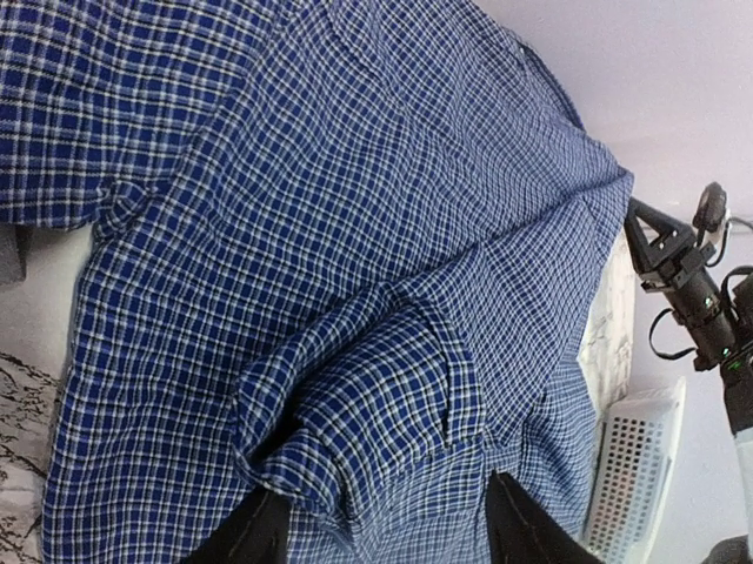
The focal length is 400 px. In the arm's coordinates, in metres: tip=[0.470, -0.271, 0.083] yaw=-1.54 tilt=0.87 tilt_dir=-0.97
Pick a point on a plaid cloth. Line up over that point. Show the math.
Plaid cloth: at (354, 206)
Spot straight below the gripper: (332, 468)
Error right in the picture ≈ 0.048 m
Error up in the picture ≈ 0.091 m
Picture right, in the arm's axes = (cos(yaw), sin(yaw)) = (cos(-1.54), sin(-1.54)) = (0.031, -1.000)
Picture up, in the arm's axes = (-sin(yaw), cos(yaw)) = (1.000, 0.031)
Move = error right × picture right + error up × picture up = 0.048 × (0.031, -1.000) + 0.091 × (1.000, 0.031) = (0.092, -0.045) m
Target = tip + move = (0.470, -0.271) + (0.092, -0.045) = (0.562, -0.316) m
Length of the move = √(0.092² + (-0.045)²) = 0.102 m
Lined up already (within 0.02 m)? 0.102 ≥ 0.02, so no
